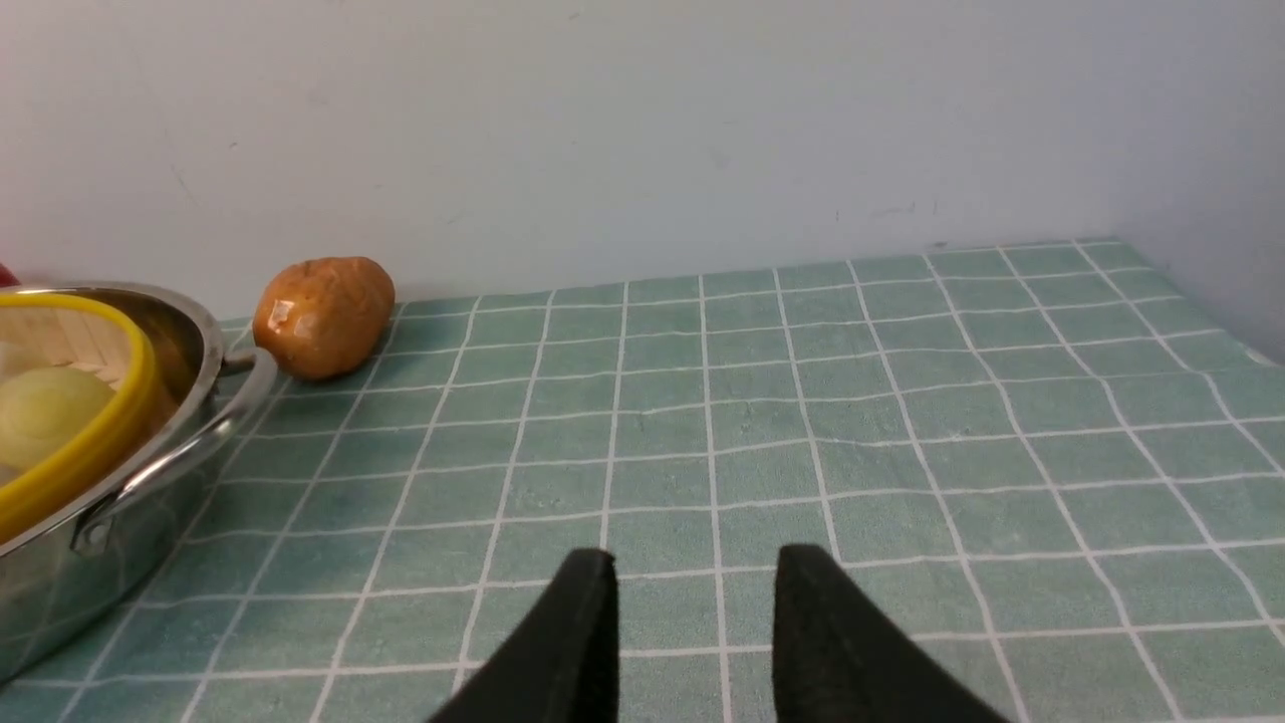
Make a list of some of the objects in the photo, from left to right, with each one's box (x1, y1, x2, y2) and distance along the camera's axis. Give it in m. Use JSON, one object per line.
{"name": "metal pot", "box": [0, 283, 277, 682], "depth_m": 0.334}
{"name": "yellow bowl", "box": [0, 293, 166, 543], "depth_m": 0.451}
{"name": "pale green fruit", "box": [0, 367, 114, 471], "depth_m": 0.375}

